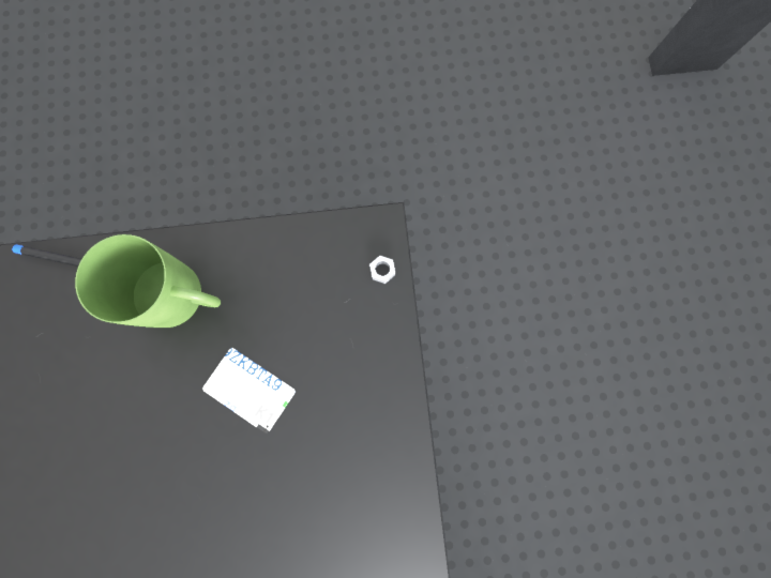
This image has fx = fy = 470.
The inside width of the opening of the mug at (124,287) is 0.080 m.
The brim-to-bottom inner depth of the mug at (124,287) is 0.093 m.
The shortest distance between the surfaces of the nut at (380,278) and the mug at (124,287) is 0.161 m.
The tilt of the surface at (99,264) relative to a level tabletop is 89°.
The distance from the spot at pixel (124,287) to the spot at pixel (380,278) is 0.276 m.
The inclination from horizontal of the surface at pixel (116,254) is 88°.
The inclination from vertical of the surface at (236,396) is 90°.
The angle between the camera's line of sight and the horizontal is 81°.
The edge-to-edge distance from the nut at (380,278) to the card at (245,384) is 0.148 m.
